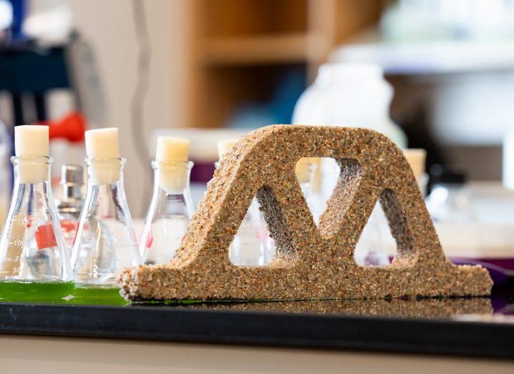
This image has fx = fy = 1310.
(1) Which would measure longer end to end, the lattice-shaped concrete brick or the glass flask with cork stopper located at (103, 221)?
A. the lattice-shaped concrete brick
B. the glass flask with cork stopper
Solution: A
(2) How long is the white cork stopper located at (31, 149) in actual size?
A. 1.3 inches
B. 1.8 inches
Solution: B
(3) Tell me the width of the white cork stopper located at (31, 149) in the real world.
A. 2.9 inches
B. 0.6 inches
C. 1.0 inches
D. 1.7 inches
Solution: C
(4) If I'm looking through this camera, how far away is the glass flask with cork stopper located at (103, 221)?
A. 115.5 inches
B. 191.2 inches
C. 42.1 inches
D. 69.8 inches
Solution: C
